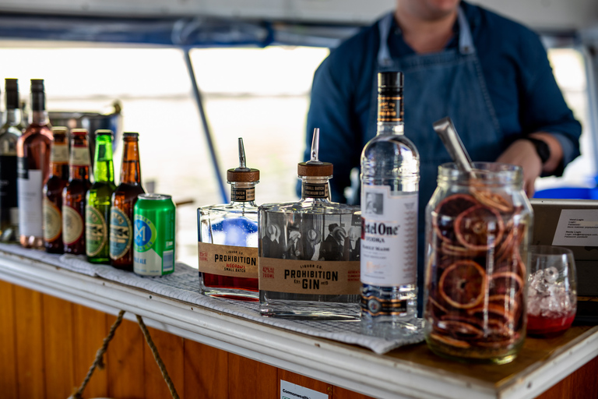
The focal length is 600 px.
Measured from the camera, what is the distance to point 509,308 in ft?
2.26

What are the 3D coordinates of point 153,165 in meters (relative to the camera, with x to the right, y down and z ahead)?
(-1.27, -0.30, 5.20)

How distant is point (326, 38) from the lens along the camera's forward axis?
4.26 m

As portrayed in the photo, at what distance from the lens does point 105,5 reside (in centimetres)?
374

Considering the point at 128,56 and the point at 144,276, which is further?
the point at 128,56

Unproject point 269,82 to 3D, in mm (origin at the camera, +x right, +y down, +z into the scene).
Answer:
(-229, -911, 4664)

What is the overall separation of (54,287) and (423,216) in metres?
1.13

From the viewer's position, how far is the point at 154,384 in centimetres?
115

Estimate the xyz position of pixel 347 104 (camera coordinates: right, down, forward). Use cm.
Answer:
(16, -31, 193)

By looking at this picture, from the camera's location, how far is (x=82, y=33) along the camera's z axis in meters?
3.67

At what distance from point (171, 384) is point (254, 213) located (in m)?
0.36

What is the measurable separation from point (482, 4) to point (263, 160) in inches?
90.2

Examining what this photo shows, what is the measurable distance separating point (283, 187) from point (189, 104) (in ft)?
4.70

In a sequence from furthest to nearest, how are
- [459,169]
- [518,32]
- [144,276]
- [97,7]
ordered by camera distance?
1. [97,7]
2. [518,32]
3. [144,276]
4. [459,169]

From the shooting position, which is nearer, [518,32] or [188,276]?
[188,276]

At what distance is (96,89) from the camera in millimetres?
4164

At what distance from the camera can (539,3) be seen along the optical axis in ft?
16.5

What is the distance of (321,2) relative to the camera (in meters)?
4.28

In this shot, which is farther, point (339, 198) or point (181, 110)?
point (181, 110)

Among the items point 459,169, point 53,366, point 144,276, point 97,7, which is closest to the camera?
point 459,169

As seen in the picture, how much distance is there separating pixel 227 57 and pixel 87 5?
106 cm

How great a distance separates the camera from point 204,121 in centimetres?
434

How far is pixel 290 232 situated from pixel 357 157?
1.14m
